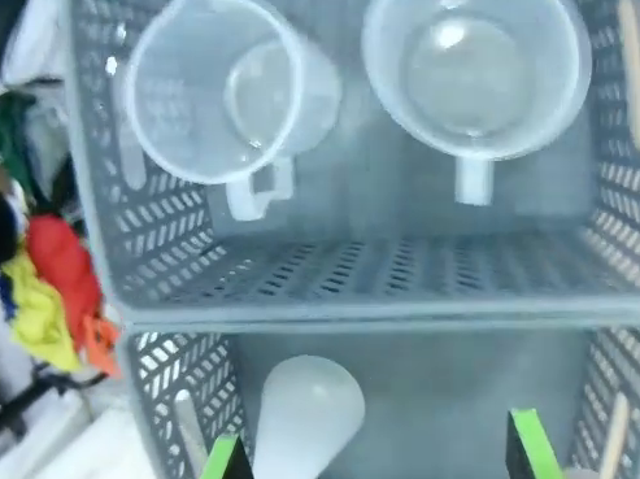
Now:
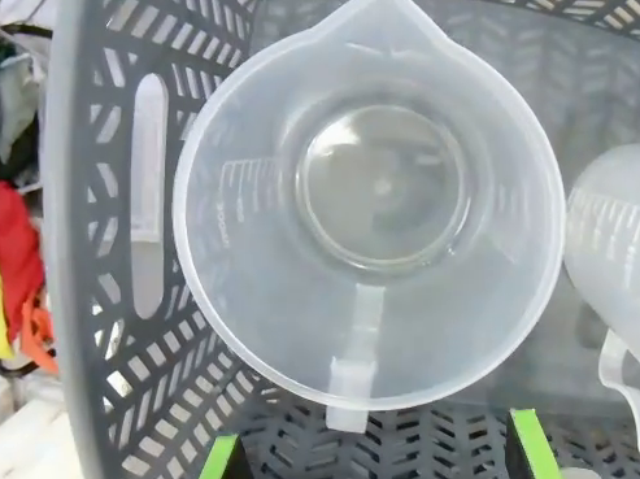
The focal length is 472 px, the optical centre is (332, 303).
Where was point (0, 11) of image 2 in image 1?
[15, 72]
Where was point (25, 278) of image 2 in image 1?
[83, 293]
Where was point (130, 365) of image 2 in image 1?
[125, 218]
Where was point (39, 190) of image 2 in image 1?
[83, 216]
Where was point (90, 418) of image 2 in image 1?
[101, 241]
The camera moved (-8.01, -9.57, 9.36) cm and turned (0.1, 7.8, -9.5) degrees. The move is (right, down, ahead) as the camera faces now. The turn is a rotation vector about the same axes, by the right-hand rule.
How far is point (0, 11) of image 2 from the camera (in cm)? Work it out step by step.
In image 1: (15, 72)
Lens distortion: too large to triangulate
Estimated depth ≈ 103.0 cm
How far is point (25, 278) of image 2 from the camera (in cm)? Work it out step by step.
In image 1: (83, 293)
Lens distortion: too large to triangulate
Estimated depth ≈ 108.1 cm
